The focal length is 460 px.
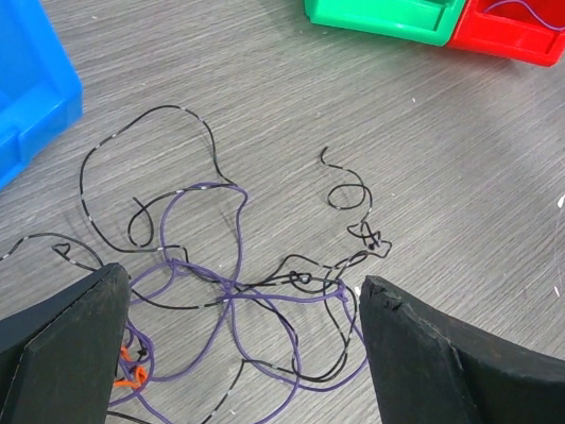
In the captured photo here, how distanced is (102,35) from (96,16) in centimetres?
1.5

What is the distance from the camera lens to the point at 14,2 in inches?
7.18

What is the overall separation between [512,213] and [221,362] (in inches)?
10.77

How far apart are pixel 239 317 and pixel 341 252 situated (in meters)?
0.086

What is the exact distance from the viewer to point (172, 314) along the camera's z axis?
0.856 feet

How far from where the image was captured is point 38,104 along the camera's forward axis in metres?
0.214

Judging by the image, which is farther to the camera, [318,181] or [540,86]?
[540,86]

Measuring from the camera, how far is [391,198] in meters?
0.348

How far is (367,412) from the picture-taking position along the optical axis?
288mm

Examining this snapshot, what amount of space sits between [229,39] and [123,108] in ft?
0.325

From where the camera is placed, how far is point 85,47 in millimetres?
292

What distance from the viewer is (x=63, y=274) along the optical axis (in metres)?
0.245

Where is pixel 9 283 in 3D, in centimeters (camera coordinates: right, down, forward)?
(-14.6, 3.8, 23.4)

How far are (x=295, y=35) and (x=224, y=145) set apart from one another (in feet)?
0.384

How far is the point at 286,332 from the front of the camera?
284mm

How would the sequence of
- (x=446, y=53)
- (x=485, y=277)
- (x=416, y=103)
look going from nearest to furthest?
(x=485, y=277) → (x=416, y=103) → (x=446, y=53)

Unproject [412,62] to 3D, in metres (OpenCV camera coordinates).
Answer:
(0.110, -0.127, 0.401)

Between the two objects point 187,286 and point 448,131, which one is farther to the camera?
point 448,131

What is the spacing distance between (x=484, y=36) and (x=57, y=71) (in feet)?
1.089

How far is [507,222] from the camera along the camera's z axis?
1.263ft

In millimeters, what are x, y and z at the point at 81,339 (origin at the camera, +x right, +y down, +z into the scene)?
(-47, 30, 103)

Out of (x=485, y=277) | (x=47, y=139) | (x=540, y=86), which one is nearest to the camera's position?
(x=47, y=139)

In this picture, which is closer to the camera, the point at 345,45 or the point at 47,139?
the point at 47,139
